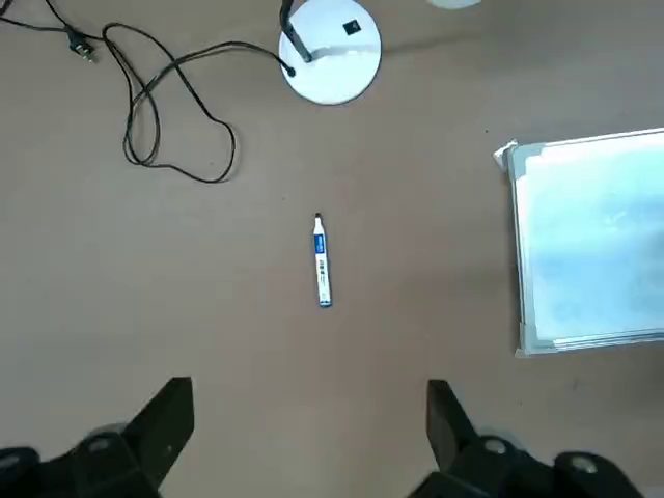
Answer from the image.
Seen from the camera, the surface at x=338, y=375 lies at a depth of 61cm.
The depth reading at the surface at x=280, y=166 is 58cm.
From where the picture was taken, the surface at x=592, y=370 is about 59cm away.
